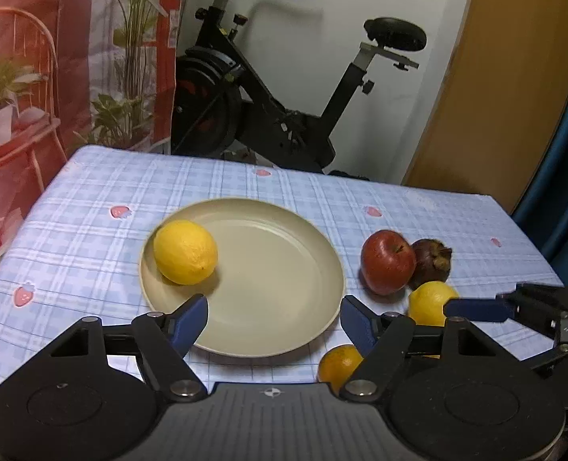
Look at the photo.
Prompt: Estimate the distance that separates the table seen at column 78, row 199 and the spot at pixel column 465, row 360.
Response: Somewhere around 40.7 cm.

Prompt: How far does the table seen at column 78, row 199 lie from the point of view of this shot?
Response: Looks like 31.4 cm.

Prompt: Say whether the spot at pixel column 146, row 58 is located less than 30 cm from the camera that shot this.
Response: no

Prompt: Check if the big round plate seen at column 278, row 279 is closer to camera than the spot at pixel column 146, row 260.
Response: no

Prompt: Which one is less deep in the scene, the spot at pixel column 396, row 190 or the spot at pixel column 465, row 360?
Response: Going with the spot at pixel column 465, row 360.

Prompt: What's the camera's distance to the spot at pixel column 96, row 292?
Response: Maybe 22.9 cm.

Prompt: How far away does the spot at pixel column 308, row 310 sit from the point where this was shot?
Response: That's 25.9 cm.

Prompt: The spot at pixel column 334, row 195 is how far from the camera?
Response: Depth: 43.5 cm.

